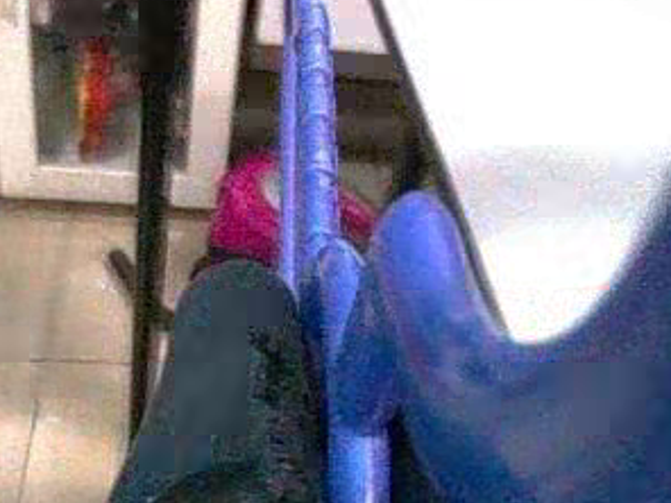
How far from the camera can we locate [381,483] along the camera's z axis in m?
0.07

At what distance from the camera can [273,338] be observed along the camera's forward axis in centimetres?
7.6

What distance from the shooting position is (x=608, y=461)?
71 mm

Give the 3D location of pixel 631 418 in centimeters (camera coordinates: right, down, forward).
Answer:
(2.2, 1.2, 7.1)

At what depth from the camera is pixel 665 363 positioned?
7.1 cm

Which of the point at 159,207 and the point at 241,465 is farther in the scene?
the point at 159,207

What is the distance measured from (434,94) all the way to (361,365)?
51.1 centimetres

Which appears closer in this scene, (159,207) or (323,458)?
(323,458)

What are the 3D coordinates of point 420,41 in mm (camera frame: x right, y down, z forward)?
(56, -141, 628)

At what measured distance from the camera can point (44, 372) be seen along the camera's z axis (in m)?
1.16

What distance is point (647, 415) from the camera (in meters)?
0.07

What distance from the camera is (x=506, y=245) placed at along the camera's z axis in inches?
17.55

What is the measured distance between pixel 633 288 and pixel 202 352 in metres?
0.03

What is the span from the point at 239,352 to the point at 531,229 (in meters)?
0.40

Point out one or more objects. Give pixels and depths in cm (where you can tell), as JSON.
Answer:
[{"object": "hanger", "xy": [302, 118]}, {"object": "clothes rack", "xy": [168, 3], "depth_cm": 58.6}]

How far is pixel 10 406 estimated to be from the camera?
1100 millimetres
